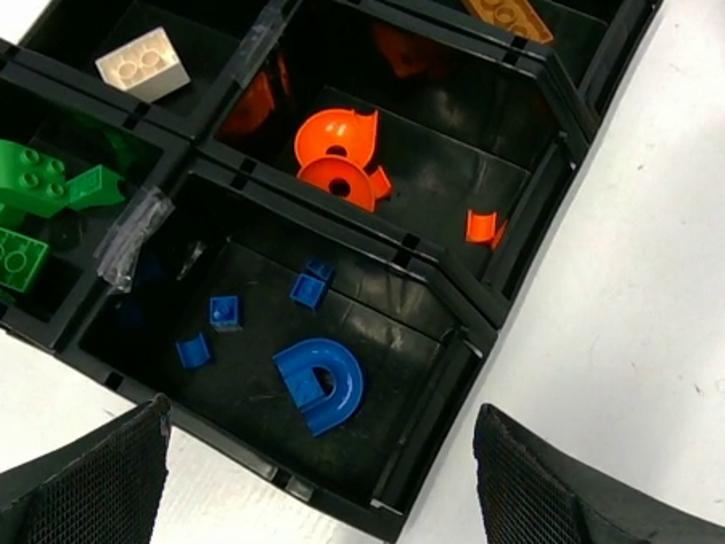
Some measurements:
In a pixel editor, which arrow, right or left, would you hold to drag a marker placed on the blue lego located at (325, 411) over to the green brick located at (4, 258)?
left
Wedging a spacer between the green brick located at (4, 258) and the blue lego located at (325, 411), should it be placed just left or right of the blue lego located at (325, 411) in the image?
left
